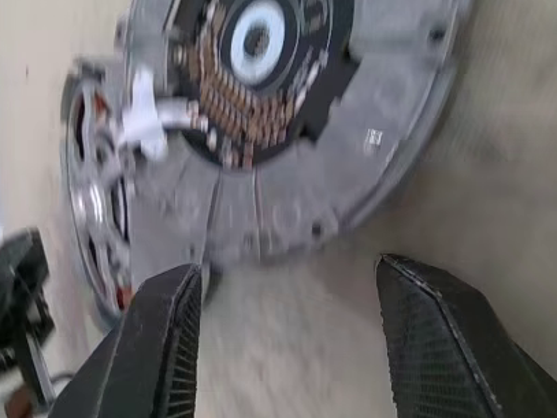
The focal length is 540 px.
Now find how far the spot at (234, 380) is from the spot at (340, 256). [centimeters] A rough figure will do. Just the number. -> 8
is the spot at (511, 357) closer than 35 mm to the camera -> no
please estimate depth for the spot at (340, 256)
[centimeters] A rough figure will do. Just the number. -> 12
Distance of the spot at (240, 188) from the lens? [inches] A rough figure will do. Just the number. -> 5
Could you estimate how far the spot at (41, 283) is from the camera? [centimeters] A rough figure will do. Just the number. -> 27
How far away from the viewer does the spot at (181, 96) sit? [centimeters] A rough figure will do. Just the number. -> 14
